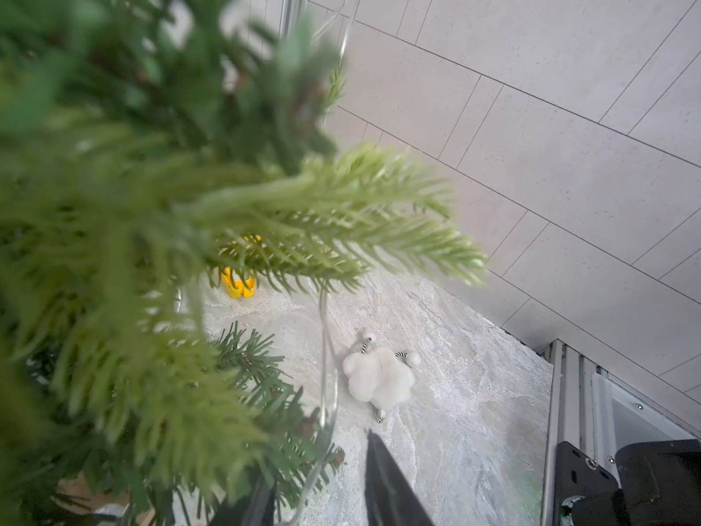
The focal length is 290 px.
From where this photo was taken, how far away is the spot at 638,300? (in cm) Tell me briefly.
About 50.6 cm.
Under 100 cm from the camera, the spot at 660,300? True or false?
true
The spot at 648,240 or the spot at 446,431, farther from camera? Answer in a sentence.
The spot at 648,240 is more distant.
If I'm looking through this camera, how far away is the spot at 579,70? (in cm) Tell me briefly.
Roughly 44.5 cm.
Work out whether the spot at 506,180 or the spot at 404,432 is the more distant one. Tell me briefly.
The spot at 506,180.
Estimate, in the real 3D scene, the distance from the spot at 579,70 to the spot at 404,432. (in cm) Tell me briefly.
approx 51.0 cm
